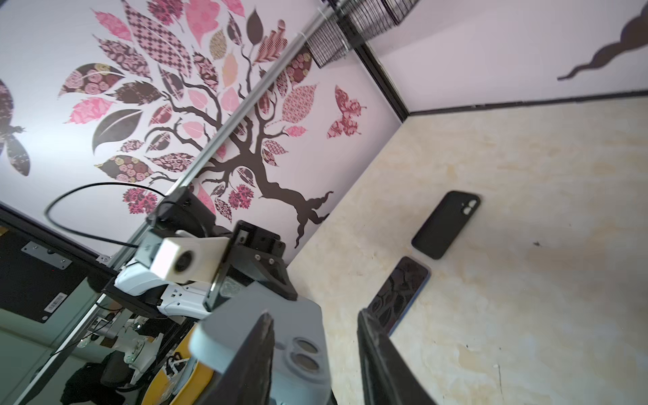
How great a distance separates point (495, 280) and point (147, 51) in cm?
92.3

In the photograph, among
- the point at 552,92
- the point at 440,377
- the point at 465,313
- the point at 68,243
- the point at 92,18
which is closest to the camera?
the point at 440,377

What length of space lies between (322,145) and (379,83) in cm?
30.6

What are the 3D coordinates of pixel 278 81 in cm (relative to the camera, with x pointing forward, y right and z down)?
(74.3, -11.7, -33.9)

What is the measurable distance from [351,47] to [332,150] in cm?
33.2

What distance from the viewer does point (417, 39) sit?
0.647 metres

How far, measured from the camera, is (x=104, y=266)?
66.4 centimetres

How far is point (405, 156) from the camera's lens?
72.2cm

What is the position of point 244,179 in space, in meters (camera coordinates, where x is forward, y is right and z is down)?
(0.772, -0.236, -0.040)

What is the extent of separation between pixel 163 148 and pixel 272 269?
0.610 m

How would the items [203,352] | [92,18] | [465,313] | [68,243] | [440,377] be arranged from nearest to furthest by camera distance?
[203,352] < [440,377] < [465,313] < [92,18] < [68,243]

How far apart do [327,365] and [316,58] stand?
788mm

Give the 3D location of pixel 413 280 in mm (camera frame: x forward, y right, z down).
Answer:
(442, 194, 162)

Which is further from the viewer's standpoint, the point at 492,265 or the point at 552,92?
the point at 552,92

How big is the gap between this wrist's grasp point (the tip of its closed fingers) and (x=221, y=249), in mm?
202

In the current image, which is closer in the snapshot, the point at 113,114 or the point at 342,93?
the point at 113,114

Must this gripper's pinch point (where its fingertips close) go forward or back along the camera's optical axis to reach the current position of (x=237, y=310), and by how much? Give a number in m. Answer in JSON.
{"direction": "forward", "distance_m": 0.053}

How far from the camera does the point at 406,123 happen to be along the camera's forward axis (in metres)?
0.841

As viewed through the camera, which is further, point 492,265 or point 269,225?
point 269,225

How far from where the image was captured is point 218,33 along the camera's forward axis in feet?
2.170

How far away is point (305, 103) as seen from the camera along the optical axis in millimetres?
787

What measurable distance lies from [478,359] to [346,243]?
0.379 m

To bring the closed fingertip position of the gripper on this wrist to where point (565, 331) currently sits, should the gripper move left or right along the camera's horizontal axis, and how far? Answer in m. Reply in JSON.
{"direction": "right", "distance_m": 0.308}

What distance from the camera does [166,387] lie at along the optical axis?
0.831 meters

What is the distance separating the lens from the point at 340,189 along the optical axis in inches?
35.45

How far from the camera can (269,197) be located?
81.4 centimetres

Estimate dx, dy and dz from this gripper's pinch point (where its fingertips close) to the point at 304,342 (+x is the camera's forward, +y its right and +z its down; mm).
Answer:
(46, -5, 36)
